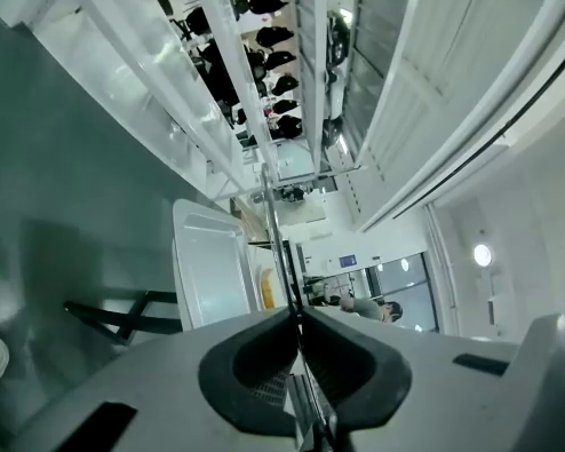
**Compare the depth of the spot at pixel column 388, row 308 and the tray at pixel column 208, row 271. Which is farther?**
the spot at pixel column 388, row 308

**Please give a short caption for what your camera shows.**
Gripper view of a bright white workroom

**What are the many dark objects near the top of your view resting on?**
White shelving

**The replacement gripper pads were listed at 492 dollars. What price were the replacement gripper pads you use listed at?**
492 dollars

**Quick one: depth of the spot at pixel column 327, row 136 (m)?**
1.2 m

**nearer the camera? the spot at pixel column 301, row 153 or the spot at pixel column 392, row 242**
the spot at pixel column 392, row 242

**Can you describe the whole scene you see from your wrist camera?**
The view is a wide, distorted and sideways look at a bright indoor room with white walls and a green floor. My black gripper fingers are at the bottom, with a pale tray just beyond them and white shelves holding dark items near the top. A person with dark hair is partly visible on the right, near some glass panes.

